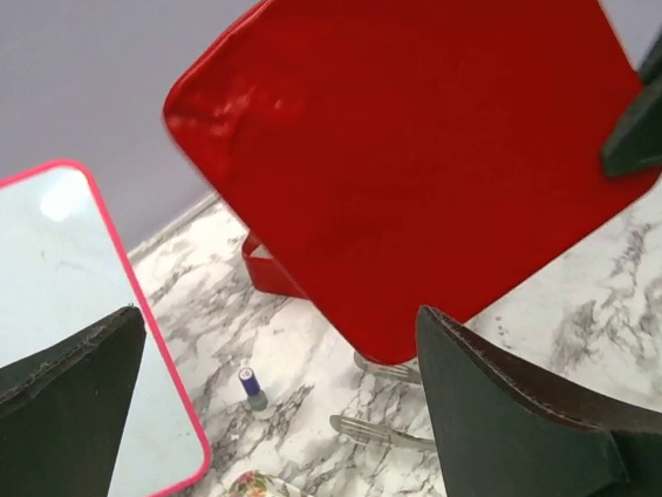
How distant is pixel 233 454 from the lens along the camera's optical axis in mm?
476

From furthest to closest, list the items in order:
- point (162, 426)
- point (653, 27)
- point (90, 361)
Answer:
point (653, 27) → point (162, 426) → point (90, 361)

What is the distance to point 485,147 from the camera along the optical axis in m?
0.239

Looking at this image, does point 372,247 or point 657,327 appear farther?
point 657,327

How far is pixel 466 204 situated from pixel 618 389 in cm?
33.6

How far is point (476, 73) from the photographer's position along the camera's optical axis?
0.745ft

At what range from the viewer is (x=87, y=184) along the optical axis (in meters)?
0.414

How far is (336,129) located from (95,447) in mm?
161

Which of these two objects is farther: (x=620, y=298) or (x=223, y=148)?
(x=620, y=298)

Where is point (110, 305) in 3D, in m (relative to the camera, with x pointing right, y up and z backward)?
(-0.187, -0.048, -0.419)

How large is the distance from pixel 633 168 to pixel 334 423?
337 mm

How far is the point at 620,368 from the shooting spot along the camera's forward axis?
48.8cm

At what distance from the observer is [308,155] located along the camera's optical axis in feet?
0.750

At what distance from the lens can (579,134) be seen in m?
0.243

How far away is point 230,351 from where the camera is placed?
0.563 m

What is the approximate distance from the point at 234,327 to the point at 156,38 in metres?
0.375

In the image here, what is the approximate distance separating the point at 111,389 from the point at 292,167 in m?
0.136

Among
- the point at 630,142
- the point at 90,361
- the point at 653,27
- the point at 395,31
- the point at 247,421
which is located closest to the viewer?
the point at 90,361

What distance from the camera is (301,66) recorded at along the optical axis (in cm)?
21.5

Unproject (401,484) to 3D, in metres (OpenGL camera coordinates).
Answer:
(0.060, -0.204, -0.439)

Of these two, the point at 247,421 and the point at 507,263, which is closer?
the point at 507,263

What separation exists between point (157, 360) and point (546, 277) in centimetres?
42.1

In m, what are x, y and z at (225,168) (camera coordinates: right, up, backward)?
(-0.048, 0.036, -0.226)
